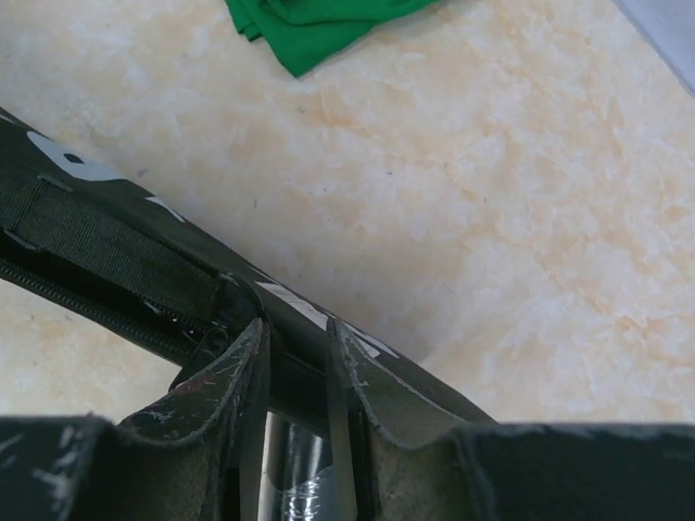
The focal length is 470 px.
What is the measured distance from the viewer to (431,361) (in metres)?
0.388

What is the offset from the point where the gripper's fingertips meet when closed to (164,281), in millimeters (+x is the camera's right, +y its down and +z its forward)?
(-47, -14, 8)

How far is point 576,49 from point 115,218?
0.406m

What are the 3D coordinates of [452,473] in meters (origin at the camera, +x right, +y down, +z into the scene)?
(0.008, 0.017, 0.039)

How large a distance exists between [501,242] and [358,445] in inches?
13.84

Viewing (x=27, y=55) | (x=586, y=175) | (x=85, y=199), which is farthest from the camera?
(x=586, y=175)

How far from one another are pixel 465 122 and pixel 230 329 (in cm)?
30.8

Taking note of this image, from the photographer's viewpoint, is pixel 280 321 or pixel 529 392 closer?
pixel 280 321

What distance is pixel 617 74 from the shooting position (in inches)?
16.34

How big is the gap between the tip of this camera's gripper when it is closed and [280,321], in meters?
0.014

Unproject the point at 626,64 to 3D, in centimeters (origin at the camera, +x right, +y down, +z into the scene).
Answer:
(23.6, -16.7, 41.6)

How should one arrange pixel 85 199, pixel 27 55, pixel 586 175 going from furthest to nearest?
pixel 586 175
pixel 27 55
pixel 85 199

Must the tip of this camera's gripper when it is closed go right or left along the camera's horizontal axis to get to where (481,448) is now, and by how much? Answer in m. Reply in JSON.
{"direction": "right", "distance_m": 0.025}

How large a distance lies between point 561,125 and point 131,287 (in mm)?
378

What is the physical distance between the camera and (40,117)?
13.55 inches

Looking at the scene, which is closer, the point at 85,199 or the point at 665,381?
the point at 85,199

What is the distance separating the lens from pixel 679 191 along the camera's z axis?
1.385ft

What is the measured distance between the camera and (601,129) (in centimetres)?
41.2

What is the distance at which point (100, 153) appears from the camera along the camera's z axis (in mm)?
350

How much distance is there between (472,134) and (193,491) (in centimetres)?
38.7

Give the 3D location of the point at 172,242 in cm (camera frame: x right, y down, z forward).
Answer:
(-6.3, -0.6, 16.4)

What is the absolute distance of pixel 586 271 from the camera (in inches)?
16.09

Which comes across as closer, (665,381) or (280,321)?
(280,321)

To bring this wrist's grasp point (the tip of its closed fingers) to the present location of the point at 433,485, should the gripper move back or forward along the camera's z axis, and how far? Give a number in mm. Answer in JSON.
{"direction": "back", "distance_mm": 104}

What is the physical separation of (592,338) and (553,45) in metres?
0.249

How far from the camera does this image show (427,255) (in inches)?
15.30

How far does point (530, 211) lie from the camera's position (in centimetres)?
40.2
